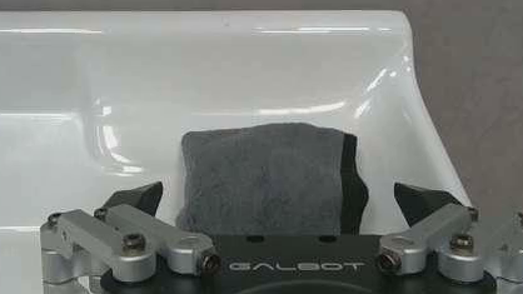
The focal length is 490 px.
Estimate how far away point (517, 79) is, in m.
0.415
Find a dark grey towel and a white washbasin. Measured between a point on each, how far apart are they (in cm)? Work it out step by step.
Dark grey towel: pixel (270, 179), depth: about 24.7 cm
White washbasin: pixel (4, 119), depth: about 33.6 cm
Offset across the image: about 18.2 cm
Depth offset = 33.6 - 24.7 = 8.9 cm
Distance = sqrt(offset across the image^2 + depth offset^2) = sqrt(18.2^2 + 8.9^2) = 20.3 cm
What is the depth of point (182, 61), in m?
0.324
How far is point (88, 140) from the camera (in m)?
0.327
